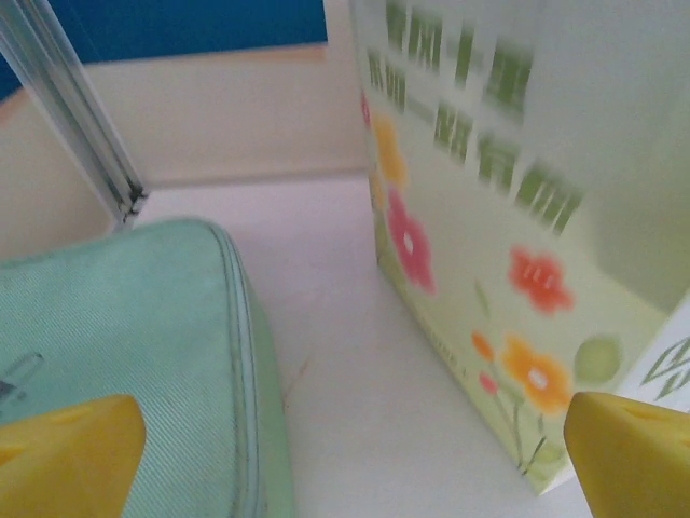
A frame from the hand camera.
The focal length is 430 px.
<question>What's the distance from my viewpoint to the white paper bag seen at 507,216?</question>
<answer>around 15.3 centimeters</answer>
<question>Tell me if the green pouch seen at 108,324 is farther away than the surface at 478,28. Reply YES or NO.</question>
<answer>YES</answer>
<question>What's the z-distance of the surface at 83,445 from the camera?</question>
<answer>around 7.6 centimeters</answer>
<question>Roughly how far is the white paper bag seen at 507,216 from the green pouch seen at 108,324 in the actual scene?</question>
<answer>around 21.9 centimeters</answer>
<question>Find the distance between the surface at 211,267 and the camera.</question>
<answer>around 26.6 centimeters</answer>
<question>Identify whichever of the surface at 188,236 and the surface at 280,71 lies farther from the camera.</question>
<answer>the surface at 280,71</answer>
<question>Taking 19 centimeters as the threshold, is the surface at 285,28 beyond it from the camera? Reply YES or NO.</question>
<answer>YES</answer>
